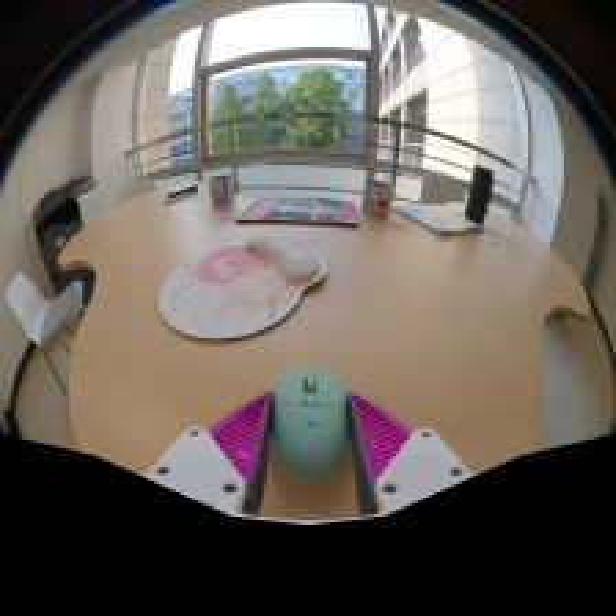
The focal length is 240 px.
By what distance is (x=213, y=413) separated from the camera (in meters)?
0.187

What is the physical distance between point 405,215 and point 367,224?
0.489 ft

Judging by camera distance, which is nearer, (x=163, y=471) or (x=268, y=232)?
(x=163, y=471)

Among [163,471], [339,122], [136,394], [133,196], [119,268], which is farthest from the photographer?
[339,122]

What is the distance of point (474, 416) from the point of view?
17.8 centimetres

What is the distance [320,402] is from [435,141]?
6.758ft

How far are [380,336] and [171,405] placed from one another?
0.764 feet

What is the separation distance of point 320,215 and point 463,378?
45.0 centimetres

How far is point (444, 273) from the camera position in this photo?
0.374 metres

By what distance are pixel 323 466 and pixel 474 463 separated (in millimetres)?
153

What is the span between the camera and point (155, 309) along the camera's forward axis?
0.289 metres

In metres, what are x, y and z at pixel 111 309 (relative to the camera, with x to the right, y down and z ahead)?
(-0.316, 0.004, 0.286)

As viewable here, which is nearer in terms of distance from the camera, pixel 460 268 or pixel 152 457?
pixel 152 457

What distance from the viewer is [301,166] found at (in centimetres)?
172.9

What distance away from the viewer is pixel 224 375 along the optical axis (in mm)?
220

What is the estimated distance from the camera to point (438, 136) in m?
1.255

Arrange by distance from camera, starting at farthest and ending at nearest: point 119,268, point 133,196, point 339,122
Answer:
point 339,122, point 133,196, point 119,268

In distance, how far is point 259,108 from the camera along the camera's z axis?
1.418 meters

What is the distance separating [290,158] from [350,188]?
1.855ft

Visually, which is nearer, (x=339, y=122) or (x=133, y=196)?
(x=133, y=196)

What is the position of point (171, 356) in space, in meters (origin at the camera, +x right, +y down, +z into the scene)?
(-0.152, 0.054, 0.233)

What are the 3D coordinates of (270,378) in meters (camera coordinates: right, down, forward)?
(-0.036, 0.067, 0.221)

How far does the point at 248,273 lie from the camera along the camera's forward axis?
345 mm
